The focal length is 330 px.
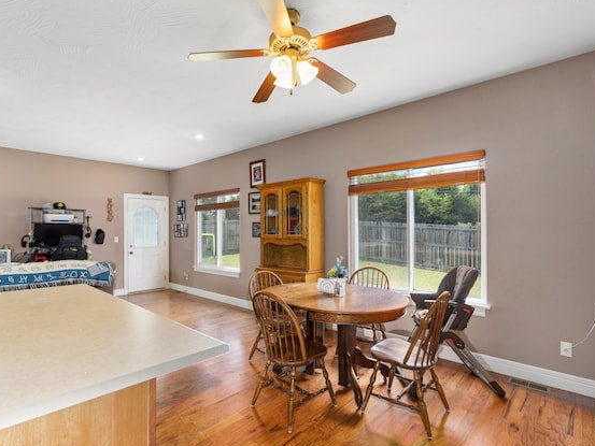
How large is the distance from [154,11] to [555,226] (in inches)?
131

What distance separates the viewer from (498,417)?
7.46ft

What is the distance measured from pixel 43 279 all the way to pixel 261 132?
3.12 m

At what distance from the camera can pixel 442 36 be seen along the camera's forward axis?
7.59ft

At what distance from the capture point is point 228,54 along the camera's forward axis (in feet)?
6.35

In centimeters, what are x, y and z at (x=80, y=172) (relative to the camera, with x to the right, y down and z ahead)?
(-389, -90, 565)

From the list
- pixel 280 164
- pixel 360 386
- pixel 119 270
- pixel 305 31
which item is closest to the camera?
pixel 305 31

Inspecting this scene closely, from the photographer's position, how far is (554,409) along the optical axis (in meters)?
2.38

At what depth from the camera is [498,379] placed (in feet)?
9.32

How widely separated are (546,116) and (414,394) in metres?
2.47

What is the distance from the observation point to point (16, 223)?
16.4ft

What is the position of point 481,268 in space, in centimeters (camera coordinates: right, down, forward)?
(170, 42, 310)

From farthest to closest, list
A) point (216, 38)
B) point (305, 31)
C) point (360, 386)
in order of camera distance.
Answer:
point (360, 386)
point (216, 38)
point (305, 31)

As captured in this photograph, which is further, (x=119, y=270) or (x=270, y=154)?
(x=119, y=270)

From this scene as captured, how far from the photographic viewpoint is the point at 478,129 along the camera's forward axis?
309cm

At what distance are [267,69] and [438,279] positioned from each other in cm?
262

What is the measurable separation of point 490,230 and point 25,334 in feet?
10.9

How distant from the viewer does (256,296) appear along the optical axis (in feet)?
7.40

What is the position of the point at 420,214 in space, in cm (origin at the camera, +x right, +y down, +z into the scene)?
(129, -9, 352)

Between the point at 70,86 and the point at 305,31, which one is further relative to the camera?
the point at 70,86

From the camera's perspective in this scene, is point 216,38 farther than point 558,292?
No

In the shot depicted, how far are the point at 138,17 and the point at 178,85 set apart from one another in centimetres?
93

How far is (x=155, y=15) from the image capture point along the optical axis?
200 centimetres
